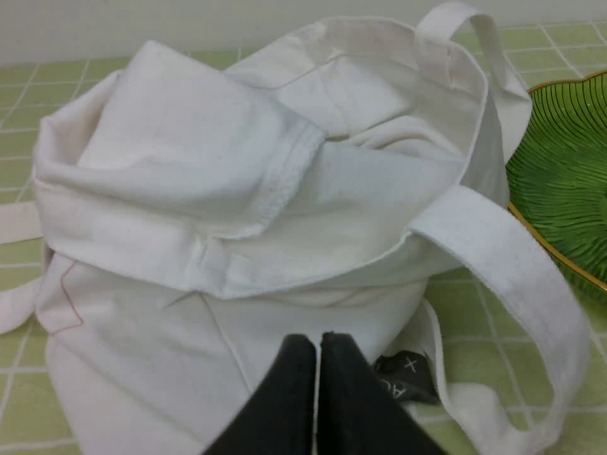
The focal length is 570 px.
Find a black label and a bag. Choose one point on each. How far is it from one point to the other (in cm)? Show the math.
Black label: pixel (404, 378), depth ≈ 24.9 cm
Bag: pixel (251, 208), depth ≈ 21.3 cm
Difference across the image ≈ 9.6 cm
Depth difference = 24.9 - 21.3 = 3.6 cm
Total distance = √(difference across the image² + depth difference²) = √(9.6² + 3.6²) = 10.3 cm
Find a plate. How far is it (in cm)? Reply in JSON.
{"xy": [581, 146], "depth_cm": 38.0}
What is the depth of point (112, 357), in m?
0.237
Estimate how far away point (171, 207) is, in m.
0.213
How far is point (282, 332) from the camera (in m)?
0.228
